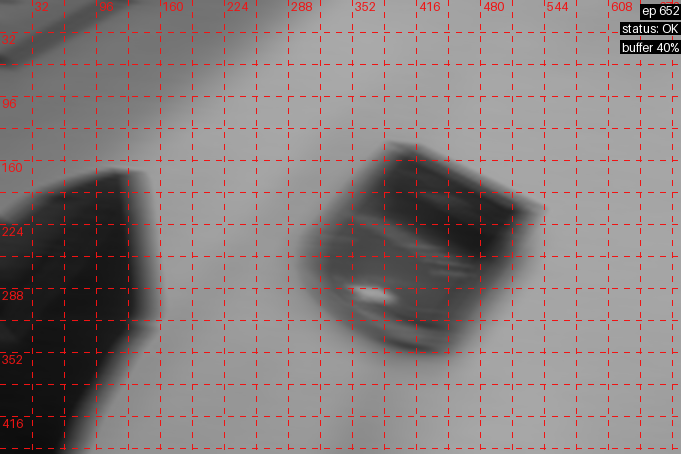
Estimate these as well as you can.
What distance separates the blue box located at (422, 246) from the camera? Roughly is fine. approx. 20 cm
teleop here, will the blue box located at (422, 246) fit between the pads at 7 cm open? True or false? true
